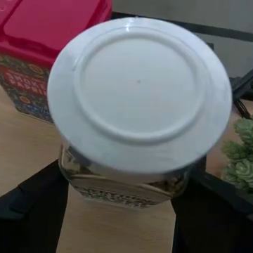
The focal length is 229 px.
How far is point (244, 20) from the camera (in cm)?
144.3
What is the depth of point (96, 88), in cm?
6.1
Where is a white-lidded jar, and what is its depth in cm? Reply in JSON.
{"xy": [140, 91], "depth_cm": 6.0}
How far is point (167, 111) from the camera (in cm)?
5.8
